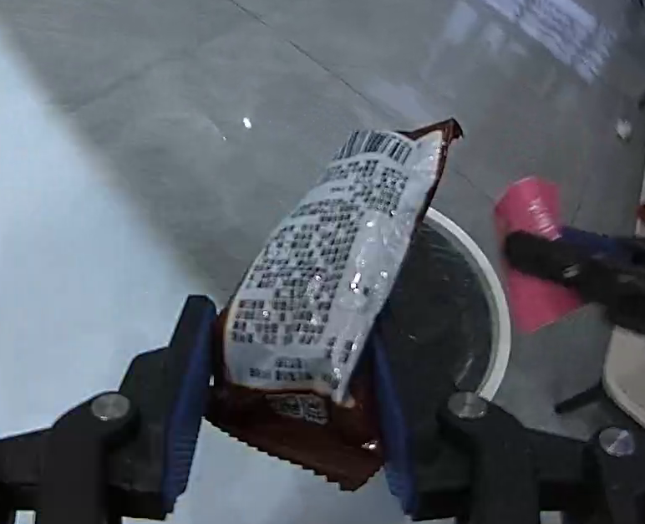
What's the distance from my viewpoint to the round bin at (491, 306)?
50.6 centimeters
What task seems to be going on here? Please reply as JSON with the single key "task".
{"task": "dropping a packet into a bin"}
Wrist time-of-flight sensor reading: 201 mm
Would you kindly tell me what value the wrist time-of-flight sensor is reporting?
The wrist time-of-flight sensor is reporting 201 mm.
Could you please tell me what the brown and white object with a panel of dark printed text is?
A snack-style wrapper or packet
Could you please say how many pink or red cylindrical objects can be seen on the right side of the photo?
There is one pink or red cylindrical object.
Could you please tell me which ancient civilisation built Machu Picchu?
The Inca
